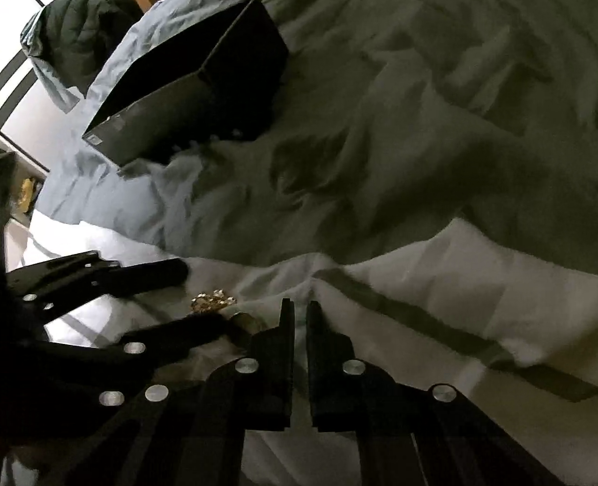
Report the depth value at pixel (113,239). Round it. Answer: 8 inches
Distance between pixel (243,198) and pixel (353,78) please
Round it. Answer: 4 inches
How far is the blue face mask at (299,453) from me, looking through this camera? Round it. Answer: not in this picture
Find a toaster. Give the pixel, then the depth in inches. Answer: no toaster in this image
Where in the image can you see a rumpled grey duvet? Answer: (442,102)
